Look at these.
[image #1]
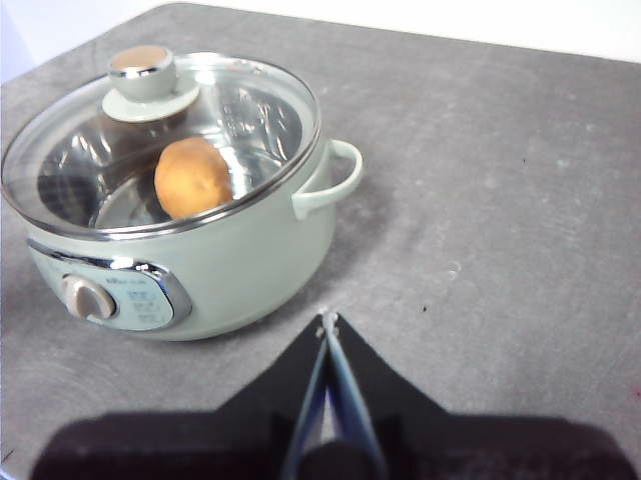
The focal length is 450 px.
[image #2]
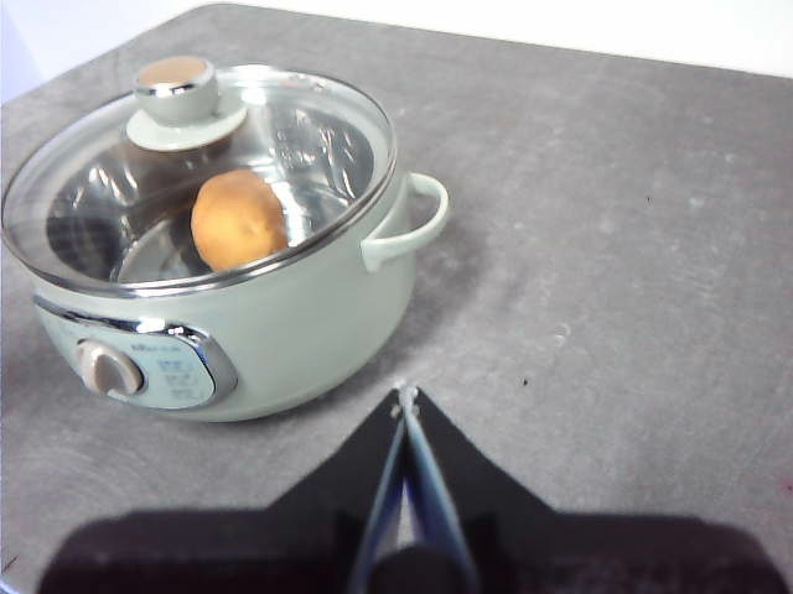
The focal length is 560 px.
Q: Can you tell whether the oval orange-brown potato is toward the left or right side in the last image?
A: left
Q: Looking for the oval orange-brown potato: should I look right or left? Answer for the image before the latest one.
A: left
